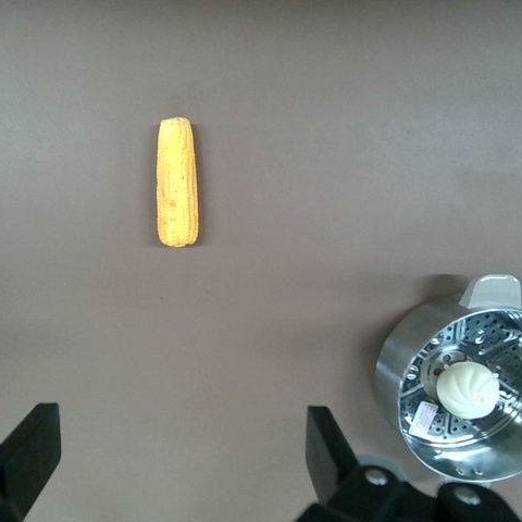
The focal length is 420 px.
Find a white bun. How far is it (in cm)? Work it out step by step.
Location: (465, 388)
Endpoints: (454, 415), (480, 365)
Span in pixels = √((480 - 454)² + (415 - 365)²) = 56 px
True span ≈ 7.4 cm
Distance = focal length · true span / span in pixels = 420 · 7.4 / 56 = 55.5 cm
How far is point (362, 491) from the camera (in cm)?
9.9
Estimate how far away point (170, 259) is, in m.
0.565
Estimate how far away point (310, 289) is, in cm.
57.7
